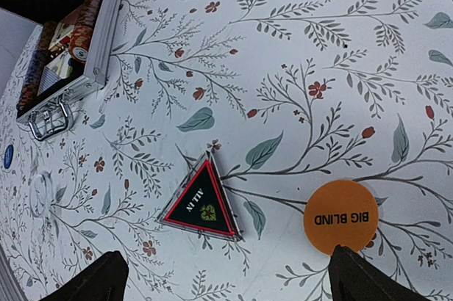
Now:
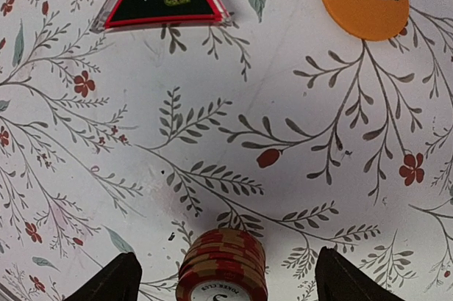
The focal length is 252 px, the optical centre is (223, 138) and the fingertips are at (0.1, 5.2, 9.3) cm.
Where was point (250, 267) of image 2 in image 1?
out of view
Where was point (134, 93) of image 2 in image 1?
[179, 265]
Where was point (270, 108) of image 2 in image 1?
[258, 294]
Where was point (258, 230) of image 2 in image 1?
out of view
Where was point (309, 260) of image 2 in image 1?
out of view
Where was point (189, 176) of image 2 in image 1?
out of view
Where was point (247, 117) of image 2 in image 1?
[243, 296]
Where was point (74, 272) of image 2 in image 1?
out of view
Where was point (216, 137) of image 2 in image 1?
out of view
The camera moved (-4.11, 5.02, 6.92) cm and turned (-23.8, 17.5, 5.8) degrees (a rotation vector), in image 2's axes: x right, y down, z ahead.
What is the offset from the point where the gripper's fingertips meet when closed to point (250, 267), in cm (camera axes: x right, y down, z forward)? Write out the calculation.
In image 1: out of view, so can't triangulate
Depth ≈ 9.4 cm
Right of the camera ≈ 1.1 cm
Down from the camera ≈ 5.3 cm
Offset = (right, down, depth) - fingertips = (1.1, 5.3, 9.4) - (0.1, 5.2, 9.3) = (1.0, 0.1, 0.1) cm
Between the fingers? yes
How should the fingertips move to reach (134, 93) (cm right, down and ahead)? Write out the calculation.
In image 1: (179, 265)
Lens distortion: too large to triangulate
Depth ≈ 11.5 cm
Right of the camera ≈ -4.3 cm
Down from the camera ≈ -2.2 cm
Offset = (right, down, depth) - fingertips = (-4.3, -2.2, 11.5) - (0.1, 5.2, 9.3) = (-4.4, -7.4, 2.2) cm
Between the fingers? no
